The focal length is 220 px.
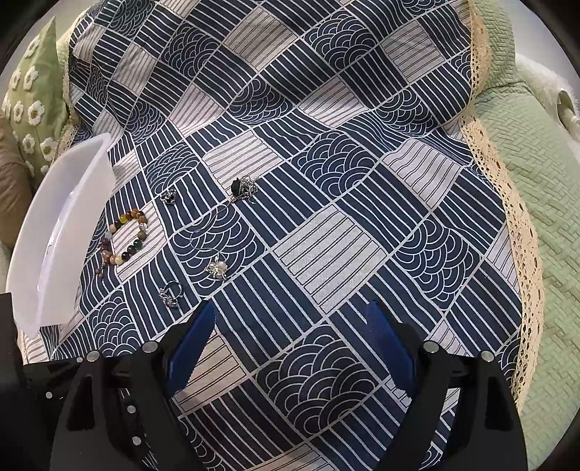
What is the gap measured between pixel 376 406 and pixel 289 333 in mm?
94

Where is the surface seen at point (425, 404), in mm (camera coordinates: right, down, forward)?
(40, 48, 42)

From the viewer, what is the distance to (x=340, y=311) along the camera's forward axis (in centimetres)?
16.2

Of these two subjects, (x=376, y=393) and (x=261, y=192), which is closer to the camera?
(x=376, y=393)

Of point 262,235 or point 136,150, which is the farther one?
point 136,150

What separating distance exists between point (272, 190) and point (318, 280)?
0.326 feet

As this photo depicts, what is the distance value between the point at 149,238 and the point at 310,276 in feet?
0.55

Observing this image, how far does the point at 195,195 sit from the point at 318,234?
0.441 ft

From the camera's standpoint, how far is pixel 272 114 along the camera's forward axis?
0.27 m

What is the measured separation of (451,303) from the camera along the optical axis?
148mm

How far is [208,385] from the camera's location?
14.2cm

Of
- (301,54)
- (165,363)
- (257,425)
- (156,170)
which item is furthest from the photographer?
(156,170)

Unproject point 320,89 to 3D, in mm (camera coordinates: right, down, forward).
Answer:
(41, -198, 240)

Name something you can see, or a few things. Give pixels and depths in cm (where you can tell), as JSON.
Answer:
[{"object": "green quilt", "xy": [525, 180]}, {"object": "blue-and-white cloth", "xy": [326, 180], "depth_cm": 21.6}]

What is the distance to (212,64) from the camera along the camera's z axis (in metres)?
0.22

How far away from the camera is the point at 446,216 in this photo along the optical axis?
0.18 m

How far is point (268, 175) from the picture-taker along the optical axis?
0.22 m

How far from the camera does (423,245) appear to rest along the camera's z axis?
177 mm
